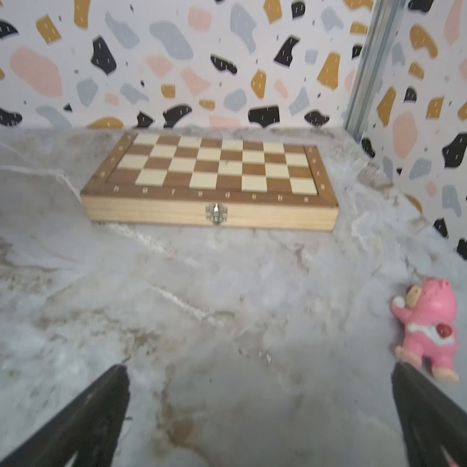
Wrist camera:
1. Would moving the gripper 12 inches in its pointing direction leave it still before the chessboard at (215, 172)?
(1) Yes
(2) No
(2) No
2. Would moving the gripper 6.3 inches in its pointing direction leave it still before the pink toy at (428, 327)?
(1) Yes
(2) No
(2) No
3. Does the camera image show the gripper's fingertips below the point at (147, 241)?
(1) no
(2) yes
(2) yes
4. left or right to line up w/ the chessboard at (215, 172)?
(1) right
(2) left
(2) left
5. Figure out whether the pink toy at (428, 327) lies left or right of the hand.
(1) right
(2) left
(1) right
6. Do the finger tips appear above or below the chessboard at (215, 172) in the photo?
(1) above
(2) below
(2) below
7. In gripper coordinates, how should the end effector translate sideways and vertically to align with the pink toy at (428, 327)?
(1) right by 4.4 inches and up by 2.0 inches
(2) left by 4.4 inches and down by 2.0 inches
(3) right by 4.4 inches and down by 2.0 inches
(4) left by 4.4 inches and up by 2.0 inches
(3) right by 4.4 inches and down by 2.0 inches
